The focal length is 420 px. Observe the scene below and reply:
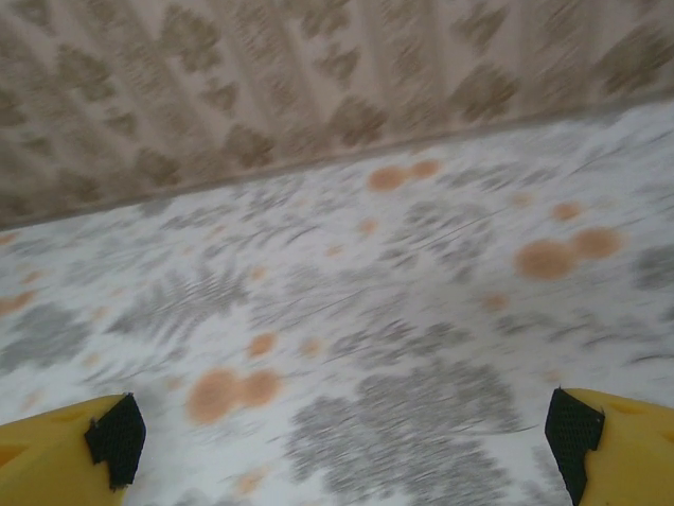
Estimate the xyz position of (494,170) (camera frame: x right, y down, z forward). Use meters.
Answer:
(0.152, -0.080, 0.398)

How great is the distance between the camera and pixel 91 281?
1.577ft

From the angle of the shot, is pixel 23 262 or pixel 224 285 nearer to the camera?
pixel 224 285

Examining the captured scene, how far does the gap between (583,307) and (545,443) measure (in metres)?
0.101

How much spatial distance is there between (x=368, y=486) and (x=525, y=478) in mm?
92

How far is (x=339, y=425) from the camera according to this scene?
285mm

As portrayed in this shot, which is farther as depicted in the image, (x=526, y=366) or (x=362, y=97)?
(x=362, y=97)

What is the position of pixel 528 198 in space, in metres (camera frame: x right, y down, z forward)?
(0.169, -0.048, 0.363)

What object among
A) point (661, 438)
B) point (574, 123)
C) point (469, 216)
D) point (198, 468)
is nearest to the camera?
point (661, 438)

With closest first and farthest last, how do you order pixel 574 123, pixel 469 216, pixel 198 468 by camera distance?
1. pixel 198 468
2. pixel 469 216
3. pixel 574 123

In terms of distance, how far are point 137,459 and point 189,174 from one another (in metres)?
0.518

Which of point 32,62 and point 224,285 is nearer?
point 224,285

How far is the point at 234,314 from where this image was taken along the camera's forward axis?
0.381m

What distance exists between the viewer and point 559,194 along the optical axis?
0.355m

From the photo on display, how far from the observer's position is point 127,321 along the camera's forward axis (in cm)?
41.8

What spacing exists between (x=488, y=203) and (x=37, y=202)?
2.152 ft

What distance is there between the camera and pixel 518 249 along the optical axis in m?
0.332

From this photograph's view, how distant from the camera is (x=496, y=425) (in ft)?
0.836

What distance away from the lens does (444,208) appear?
1.267 ft

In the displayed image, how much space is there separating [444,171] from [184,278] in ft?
0.952

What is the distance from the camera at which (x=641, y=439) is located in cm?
6.6

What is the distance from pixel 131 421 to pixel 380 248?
11.89 inches

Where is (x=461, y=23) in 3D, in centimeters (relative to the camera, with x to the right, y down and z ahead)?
(11.8, -21.6, 38.7)
